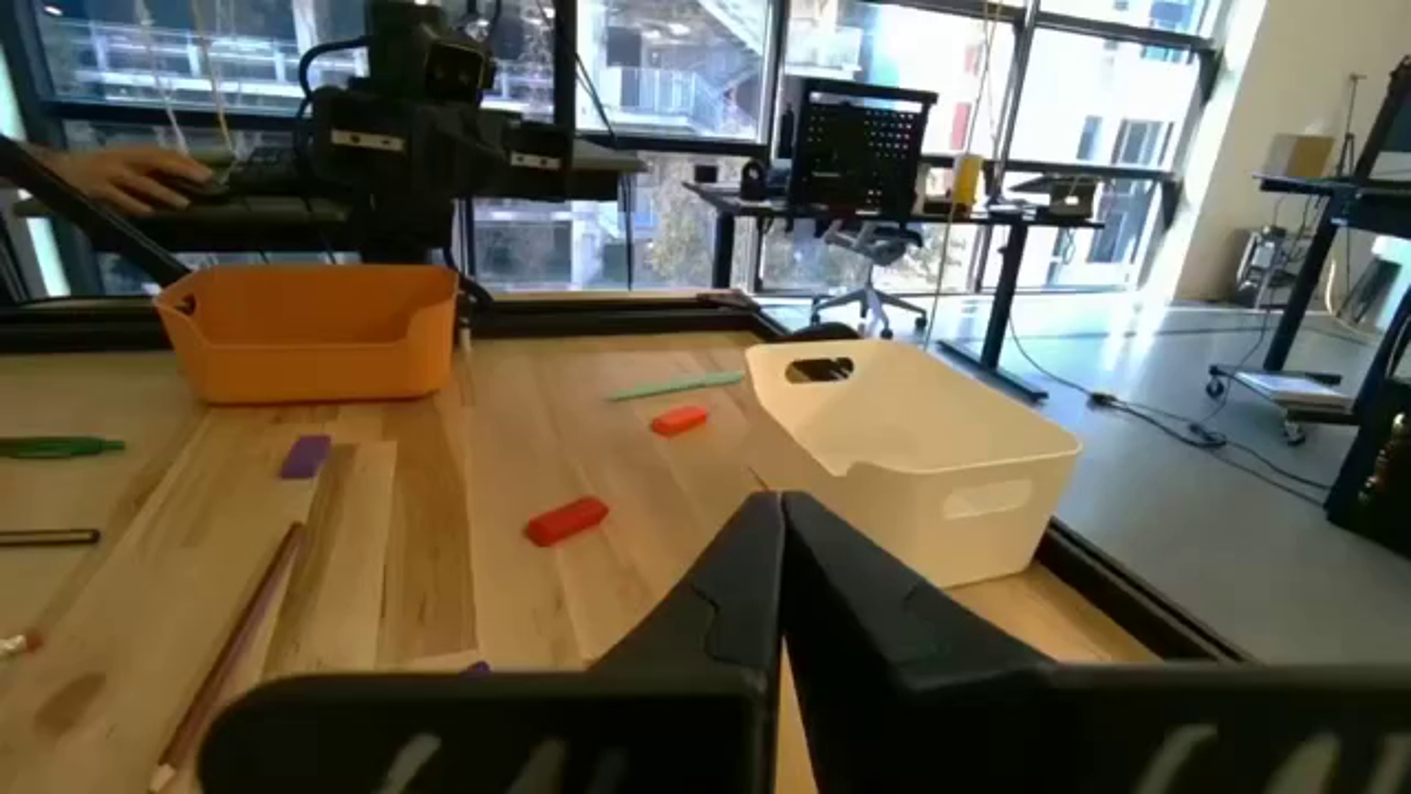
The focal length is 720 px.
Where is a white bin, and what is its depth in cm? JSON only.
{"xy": [962, 506], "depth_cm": 36.4}
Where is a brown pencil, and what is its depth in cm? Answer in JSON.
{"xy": [237, 636], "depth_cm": 31.5}
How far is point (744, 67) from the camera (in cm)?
341.8
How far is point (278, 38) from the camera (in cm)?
281.3
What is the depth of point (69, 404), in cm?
51.0
